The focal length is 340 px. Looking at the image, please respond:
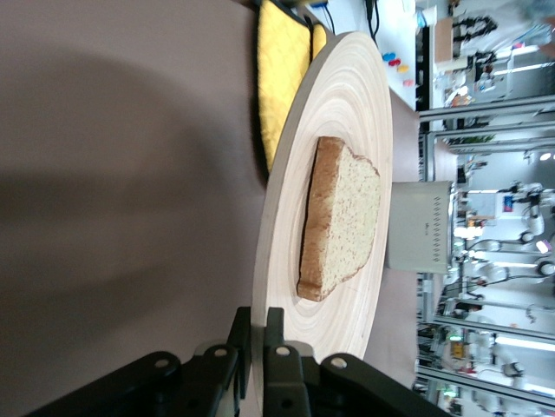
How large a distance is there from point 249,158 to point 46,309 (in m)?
0.252

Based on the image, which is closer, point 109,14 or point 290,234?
point 290,234

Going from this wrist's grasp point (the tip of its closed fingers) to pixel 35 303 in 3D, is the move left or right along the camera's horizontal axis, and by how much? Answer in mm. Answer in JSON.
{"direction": "left", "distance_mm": 141}

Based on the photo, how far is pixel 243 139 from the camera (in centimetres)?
38.8

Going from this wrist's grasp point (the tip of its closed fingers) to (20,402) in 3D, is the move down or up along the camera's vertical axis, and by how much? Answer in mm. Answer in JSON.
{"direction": "down", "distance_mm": 52}

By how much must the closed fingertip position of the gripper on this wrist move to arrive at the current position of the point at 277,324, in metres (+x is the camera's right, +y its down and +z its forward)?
(0.009, -0.015, -0.022)

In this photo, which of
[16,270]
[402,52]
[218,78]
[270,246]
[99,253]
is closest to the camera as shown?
[270,246]

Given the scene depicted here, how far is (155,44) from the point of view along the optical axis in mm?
280

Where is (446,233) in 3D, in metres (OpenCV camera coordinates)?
(0.426, 0.054, 0.860)

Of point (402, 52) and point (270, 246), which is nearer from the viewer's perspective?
point (270, 246)

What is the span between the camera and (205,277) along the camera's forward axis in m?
0.338

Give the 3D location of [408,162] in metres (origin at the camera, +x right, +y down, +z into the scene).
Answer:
(0.497, -0.195, 1.304)

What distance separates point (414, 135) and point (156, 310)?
1399 millimetres

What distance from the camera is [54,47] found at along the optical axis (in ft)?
0.699

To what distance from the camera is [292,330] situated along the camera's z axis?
9.34 inches

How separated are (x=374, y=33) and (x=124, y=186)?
0.821 metres

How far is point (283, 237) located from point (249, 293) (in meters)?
0.220

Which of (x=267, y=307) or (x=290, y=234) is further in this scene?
(x=290, y=234)

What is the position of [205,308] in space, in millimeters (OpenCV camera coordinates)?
(-75, 97, 339)

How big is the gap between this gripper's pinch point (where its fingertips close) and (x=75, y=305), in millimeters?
144

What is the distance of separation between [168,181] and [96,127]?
0.074 metres

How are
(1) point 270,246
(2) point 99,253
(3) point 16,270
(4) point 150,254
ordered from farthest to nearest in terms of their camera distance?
(4) point 150,254 > (2) point 99,253 > (3) point 16,270 > (1) point 270,246

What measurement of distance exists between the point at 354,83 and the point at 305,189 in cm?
9.1

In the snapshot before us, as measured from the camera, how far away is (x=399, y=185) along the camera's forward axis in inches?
36.71

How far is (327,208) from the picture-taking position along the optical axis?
23.5 centimetres

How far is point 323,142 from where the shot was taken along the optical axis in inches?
9.26

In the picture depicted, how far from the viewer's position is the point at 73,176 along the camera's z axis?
0.225 m
